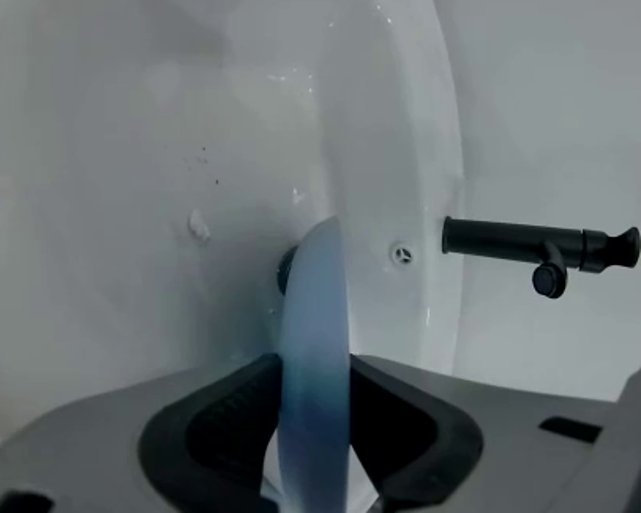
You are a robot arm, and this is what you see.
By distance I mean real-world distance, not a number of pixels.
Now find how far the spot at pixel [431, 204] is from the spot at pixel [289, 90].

18.6 cm.

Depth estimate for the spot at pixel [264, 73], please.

17.5 cm.

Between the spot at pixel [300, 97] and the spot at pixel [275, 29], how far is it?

7.0 cm.

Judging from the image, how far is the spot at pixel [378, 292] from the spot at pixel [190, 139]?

26.4 cm.

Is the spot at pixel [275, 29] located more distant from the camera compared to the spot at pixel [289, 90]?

No.

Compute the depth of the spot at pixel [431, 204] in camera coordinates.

23.7 cm.

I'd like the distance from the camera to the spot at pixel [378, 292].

30.2 cm.

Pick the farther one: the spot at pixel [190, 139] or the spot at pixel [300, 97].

The spot at pixel [300, 97].

